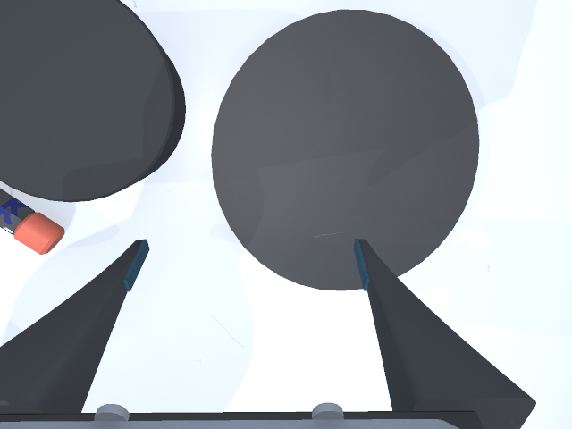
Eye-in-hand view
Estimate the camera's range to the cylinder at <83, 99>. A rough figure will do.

92 mm.

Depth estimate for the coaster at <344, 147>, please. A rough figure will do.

132 mm.

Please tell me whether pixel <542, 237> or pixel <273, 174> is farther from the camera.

Pixel <542, 237>.

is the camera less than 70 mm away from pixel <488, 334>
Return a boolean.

False

